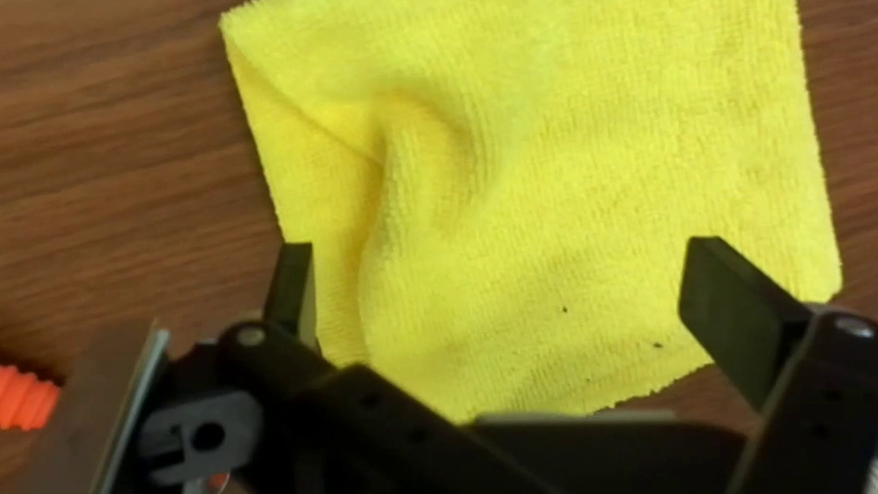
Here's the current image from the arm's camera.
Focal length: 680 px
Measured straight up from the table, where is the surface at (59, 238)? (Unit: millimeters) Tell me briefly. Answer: It's 0 millimetres up.
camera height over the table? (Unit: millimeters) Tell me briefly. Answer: It's 186 millimetres up.
